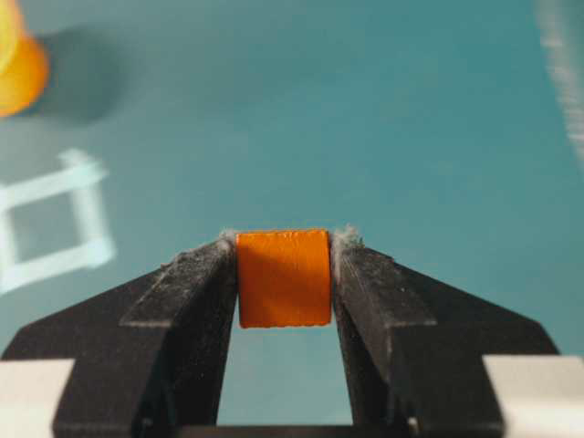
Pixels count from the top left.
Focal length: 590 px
<question>How wide must the gripper open to fit around the orange block at (x=284, y=278)?</question>
<answer>22 millimetres</answer>
